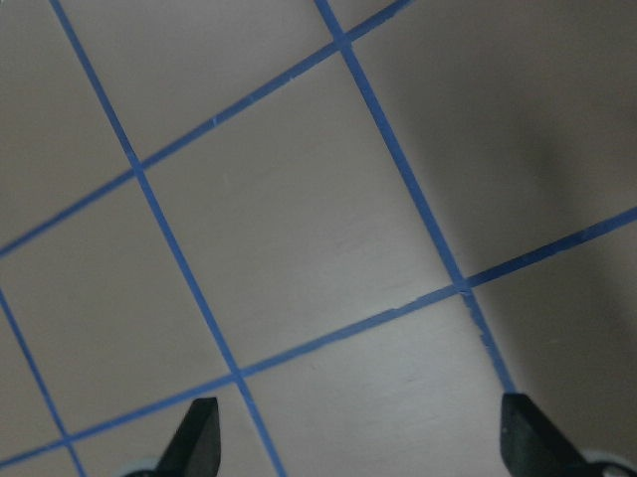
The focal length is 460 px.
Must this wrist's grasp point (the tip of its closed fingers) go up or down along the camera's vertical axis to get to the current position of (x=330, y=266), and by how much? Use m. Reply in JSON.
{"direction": "up", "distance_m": 0.033}

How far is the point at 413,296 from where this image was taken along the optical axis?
1.370 feet

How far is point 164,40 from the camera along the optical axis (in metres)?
0.447

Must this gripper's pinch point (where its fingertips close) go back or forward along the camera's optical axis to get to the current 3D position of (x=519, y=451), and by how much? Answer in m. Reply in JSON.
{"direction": "back", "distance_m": 0.029}

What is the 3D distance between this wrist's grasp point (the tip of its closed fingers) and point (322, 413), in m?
0.316

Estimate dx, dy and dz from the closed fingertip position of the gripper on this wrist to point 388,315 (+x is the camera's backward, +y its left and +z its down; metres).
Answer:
(-0.265, -0.050, 0.012)

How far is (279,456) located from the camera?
473mm

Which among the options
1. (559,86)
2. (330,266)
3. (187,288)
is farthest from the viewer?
(187,288)

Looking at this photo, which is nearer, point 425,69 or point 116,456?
point 425,69

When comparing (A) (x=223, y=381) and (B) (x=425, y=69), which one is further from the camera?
(A) (x=223, y=381)

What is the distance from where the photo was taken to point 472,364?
412 millimetres

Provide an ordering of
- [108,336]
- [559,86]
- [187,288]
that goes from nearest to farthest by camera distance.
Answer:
1. [559,86]
2. [187,288]
3. [108,336]

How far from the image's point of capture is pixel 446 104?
39.0 cm

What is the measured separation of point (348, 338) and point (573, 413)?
0.203 meters

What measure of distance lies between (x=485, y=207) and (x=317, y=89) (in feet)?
0.593

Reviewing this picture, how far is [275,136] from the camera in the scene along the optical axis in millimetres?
432

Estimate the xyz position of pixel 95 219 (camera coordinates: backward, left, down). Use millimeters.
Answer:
(-493, 242, -23)

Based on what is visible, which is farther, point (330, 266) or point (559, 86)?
point (330, 266)

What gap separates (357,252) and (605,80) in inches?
9.50

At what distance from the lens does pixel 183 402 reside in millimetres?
494

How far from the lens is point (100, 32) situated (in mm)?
464

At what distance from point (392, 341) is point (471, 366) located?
72mm

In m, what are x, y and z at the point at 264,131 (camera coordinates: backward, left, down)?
(-0.434, 0.053, -0.102)

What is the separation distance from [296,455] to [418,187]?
0.966 feet

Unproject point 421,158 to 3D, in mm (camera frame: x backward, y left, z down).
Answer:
(-401, -87, -71)

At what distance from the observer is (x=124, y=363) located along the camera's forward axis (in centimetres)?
50.7

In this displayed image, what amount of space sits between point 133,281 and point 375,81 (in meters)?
0.319
